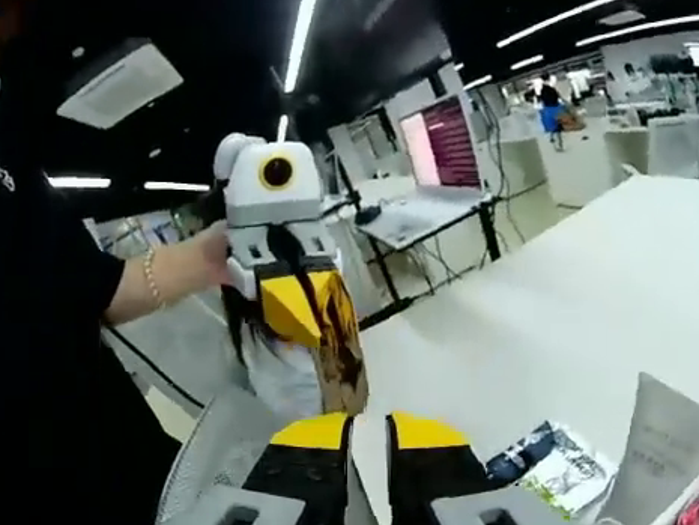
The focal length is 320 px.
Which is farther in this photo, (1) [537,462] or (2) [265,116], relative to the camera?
(2) [265,116]

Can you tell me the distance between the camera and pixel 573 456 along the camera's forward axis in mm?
203

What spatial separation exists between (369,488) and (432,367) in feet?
0.676

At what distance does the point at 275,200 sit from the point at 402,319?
1.420ft

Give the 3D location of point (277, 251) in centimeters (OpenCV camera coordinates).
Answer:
(-5.7, -0.8, 24.5)

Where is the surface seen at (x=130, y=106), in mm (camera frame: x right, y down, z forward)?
(-2059, -1455, 2166)

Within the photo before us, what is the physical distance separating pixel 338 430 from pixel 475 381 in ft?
1.136

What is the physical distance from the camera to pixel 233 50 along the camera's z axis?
104.17 inches

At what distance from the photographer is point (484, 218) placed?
33.03 inches

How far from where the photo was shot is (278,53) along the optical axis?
3128mm

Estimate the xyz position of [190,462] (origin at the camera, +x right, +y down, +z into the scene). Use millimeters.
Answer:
(-130, 160, 195)

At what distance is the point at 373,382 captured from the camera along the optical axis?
45.9 centimetres

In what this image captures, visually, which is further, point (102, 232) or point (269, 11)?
point (102, 232)

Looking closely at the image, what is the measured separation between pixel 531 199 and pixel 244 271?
3.605 metres

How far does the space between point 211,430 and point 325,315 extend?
0.185m

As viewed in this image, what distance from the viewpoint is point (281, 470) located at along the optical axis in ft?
0.221

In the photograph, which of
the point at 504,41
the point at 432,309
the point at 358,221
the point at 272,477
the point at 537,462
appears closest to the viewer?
the point at 272,477

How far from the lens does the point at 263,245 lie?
0.709ft

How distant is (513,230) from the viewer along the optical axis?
8.275 feet

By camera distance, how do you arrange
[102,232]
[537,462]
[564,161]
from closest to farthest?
[537,462]
[564,161]
[102,232]

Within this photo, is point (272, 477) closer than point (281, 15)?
Yes

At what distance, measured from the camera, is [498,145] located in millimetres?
3097

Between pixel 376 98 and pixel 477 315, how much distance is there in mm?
610
